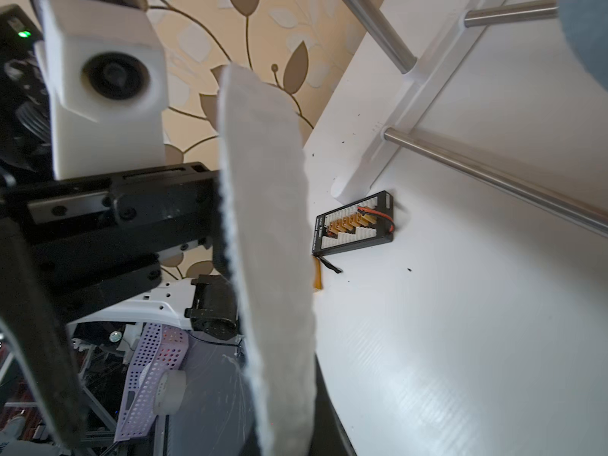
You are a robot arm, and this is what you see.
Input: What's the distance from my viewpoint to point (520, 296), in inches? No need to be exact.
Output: 9 in.
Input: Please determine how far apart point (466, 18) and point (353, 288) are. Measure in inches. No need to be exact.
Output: 14 in.
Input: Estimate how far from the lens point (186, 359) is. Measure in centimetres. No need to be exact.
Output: 77 cm.
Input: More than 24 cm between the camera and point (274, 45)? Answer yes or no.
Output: Yes.
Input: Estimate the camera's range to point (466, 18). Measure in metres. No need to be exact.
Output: 0.33 m.
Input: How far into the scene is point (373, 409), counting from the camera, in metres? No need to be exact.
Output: 0.29 m.
